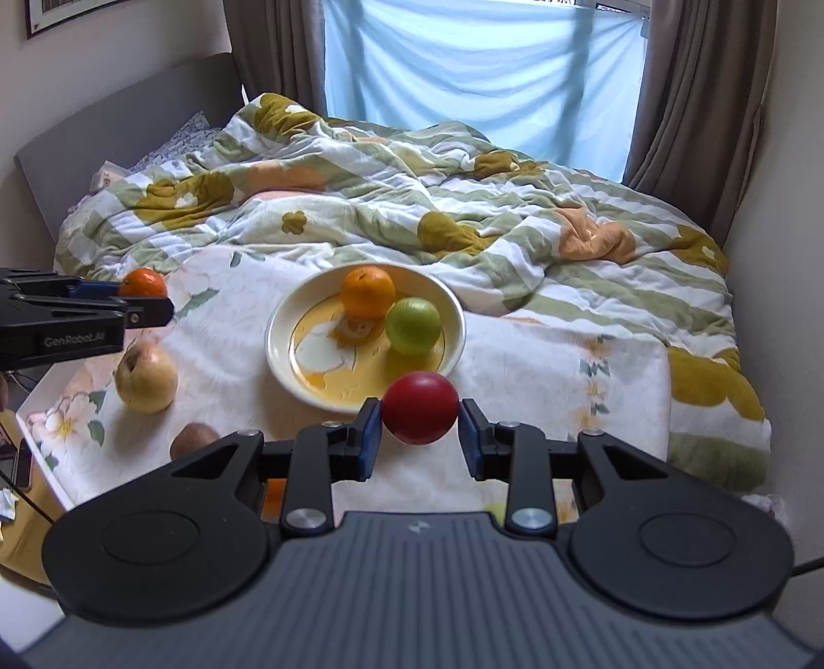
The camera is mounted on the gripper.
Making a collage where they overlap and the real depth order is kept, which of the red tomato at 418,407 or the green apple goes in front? the red tomato
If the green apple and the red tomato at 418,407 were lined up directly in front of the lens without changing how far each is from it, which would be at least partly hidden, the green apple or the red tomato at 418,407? the green apple
